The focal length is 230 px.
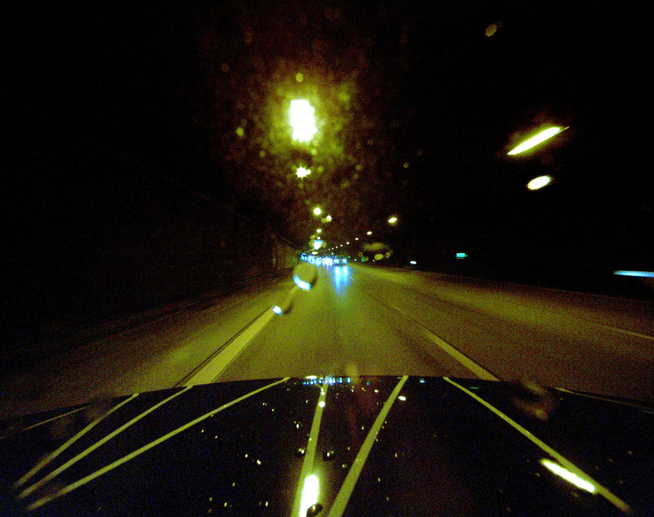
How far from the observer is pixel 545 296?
8491mm

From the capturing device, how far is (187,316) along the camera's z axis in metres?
7.10

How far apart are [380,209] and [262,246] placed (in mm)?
10486

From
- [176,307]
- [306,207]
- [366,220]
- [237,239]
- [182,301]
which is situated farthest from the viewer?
[366,220]

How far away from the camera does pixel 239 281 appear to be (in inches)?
551

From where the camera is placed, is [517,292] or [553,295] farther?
[517,292]

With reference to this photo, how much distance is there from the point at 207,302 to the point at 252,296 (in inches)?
86.4

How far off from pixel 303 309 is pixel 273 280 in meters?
11.4

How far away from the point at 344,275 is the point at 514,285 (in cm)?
1229

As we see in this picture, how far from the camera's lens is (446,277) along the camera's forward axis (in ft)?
54.0

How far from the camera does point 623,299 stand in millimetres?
7495

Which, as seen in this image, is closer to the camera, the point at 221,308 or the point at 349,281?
the point at 221,308

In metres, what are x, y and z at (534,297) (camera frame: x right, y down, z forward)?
(7.60, 1.33, 8.46)

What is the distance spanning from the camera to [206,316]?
23.5 feet

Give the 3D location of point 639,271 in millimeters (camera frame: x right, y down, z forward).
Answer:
(10705, 357, 7896)

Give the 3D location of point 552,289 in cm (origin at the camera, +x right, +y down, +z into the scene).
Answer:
(956, 121, 981)

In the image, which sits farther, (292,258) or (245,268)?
(292,258)

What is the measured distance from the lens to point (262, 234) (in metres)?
19.0

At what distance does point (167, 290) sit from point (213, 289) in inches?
123

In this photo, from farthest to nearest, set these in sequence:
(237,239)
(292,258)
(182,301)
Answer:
(292,258), (237,239), (182,301)

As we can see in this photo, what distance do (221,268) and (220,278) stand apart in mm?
510

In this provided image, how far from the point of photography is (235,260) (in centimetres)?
1334

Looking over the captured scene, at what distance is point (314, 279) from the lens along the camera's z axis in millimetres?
17887
